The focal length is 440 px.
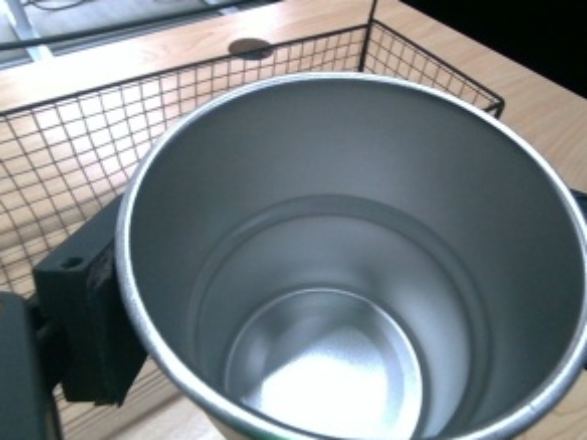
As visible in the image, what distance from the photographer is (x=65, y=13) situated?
1.91 meters

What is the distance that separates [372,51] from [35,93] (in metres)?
0.34

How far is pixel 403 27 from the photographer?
53.6 centimetres

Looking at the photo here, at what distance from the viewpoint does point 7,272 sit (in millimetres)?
279

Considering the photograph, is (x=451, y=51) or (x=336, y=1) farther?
(x=336, y=1)

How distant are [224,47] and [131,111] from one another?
0.483 feet

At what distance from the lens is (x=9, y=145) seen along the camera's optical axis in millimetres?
356

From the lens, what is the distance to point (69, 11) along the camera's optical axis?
6.295ft

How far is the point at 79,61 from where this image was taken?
44.6 cm

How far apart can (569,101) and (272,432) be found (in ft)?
1.68

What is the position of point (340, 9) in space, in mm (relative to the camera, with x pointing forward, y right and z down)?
(560, 62, -275)

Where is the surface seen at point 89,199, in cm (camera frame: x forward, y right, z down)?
(31.8, -14.4, -1.4)

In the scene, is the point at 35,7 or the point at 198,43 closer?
the point at 198,43

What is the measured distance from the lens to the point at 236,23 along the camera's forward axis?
51.7 cm

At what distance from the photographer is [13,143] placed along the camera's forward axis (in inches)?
14.11

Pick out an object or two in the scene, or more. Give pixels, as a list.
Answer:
- cup (354, 274)

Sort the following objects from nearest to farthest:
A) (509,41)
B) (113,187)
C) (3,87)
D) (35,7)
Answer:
(113,187) → (3,87) → (509,41) → (35,7)

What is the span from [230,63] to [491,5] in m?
0.95
